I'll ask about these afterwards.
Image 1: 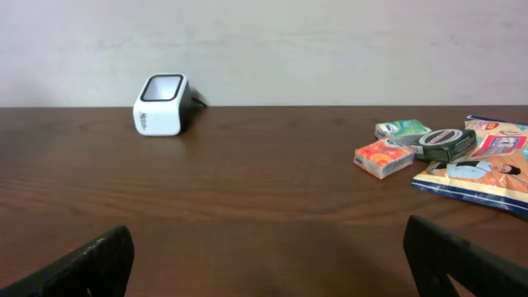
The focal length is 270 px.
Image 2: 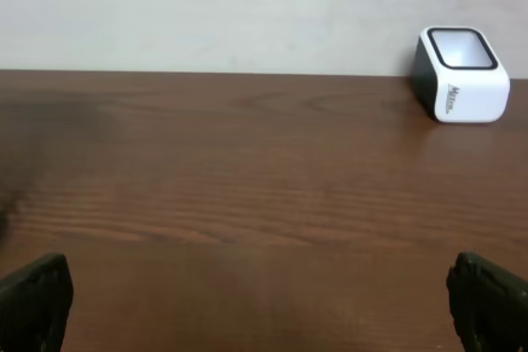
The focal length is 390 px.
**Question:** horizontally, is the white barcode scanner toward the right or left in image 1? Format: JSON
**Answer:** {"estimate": "left"}

